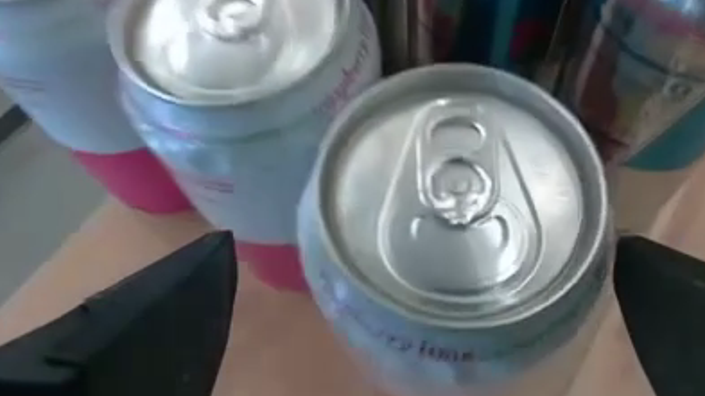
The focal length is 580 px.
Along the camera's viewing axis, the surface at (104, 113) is 177 millimeters out.
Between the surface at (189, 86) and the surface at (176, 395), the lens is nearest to the surface at (176, 395).
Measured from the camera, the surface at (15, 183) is 1437 millimeters away.
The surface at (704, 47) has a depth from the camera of 118 millimeters.
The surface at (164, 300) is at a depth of 78 millimeters.
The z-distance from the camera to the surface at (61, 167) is 1443 millimeters.
